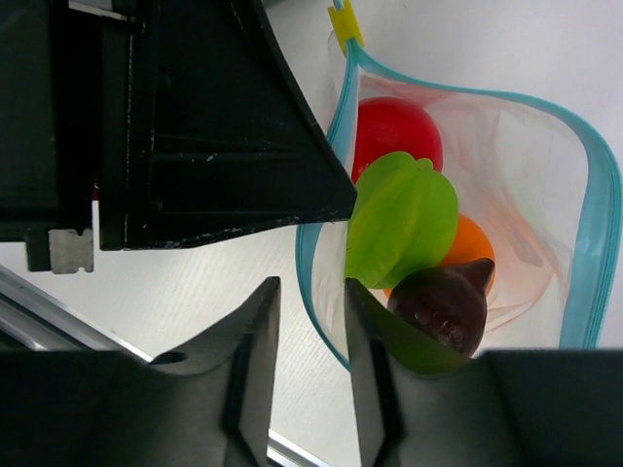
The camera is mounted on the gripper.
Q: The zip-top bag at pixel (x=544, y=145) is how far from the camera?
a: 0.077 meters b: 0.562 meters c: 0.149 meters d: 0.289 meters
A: d: 0.289 meters
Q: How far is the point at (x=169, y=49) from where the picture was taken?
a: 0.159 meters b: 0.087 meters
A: b: 0.087 meters
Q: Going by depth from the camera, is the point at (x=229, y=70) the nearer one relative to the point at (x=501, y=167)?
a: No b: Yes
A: b: Yes
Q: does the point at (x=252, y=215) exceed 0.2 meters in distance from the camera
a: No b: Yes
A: a: No
